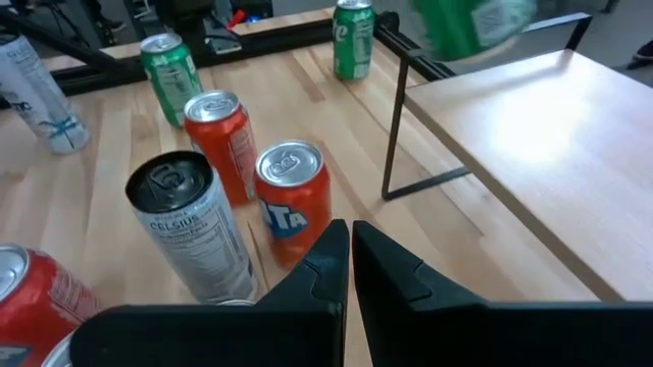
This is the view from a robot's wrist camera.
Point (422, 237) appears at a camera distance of 35.9 cm.
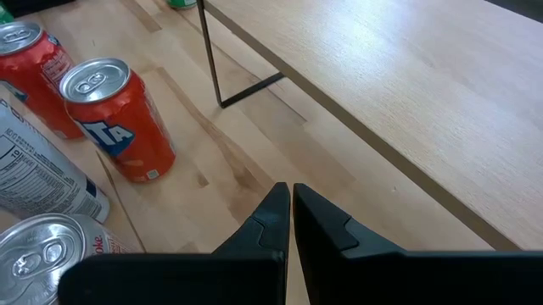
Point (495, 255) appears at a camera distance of 3.5 cm.
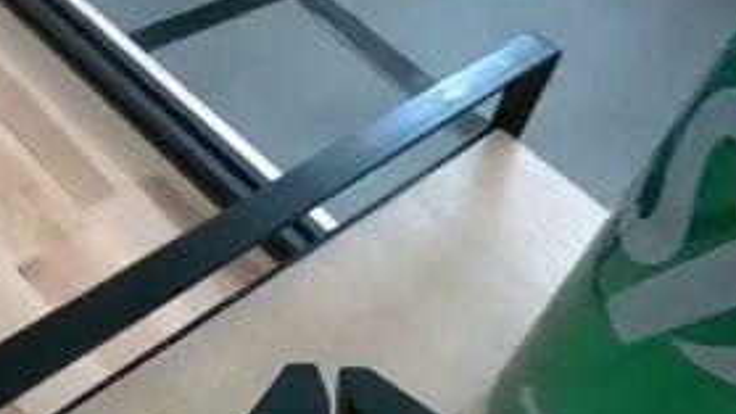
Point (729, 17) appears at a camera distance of 234.2 cm.
